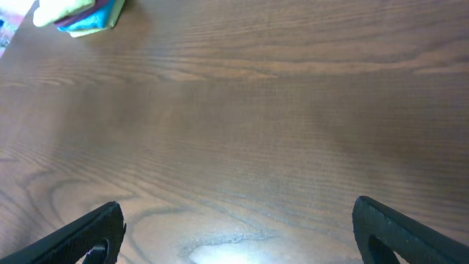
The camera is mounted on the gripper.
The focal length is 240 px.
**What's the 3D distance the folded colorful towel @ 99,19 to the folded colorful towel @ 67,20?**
Best guess: 0.09 metres.

